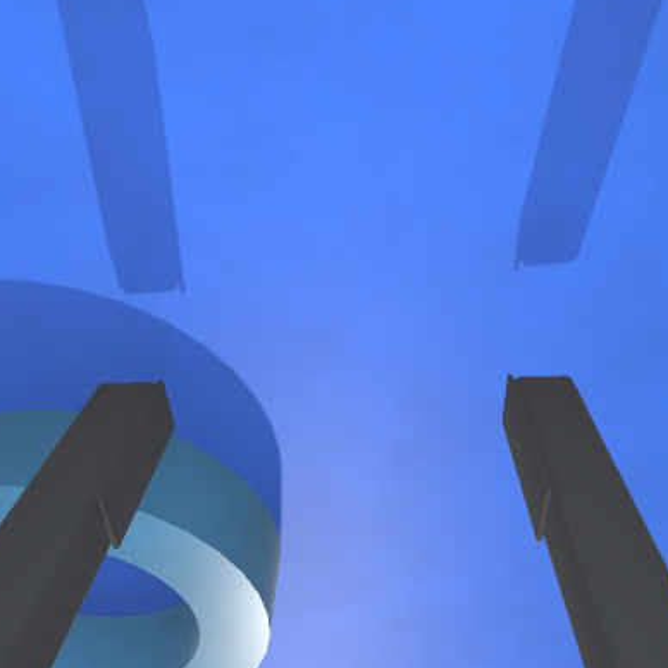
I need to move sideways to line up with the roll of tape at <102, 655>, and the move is eighty-two millimetres to the left.
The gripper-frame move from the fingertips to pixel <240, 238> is twenty-one millimetres to the left, thirty-two millimetres up and sixteen millimetres forward.
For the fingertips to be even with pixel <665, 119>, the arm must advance eighteen millimetres.
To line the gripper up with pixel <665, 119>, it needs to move sixty-seven millimetres to the right.
